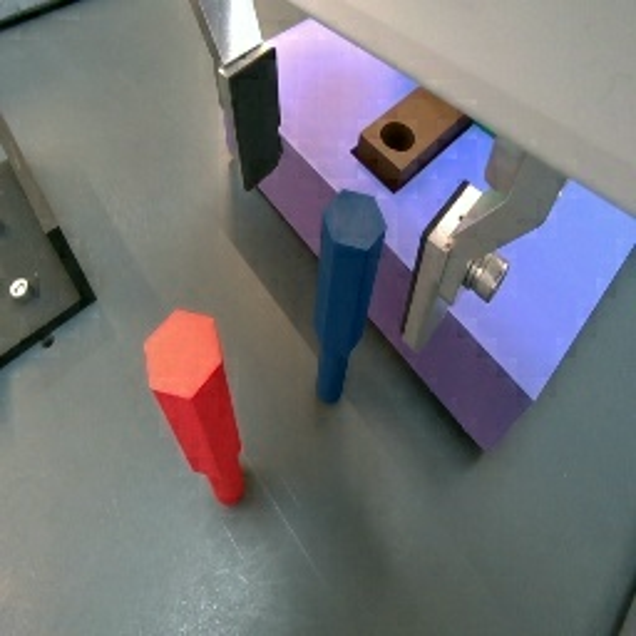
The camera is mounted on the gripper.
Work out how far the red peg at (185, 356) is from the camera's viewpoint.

4.3 in, roughly.

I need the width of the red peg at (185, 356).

Something like 0.7 in.

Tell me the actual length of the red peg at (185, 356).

That's around 2.2 in.

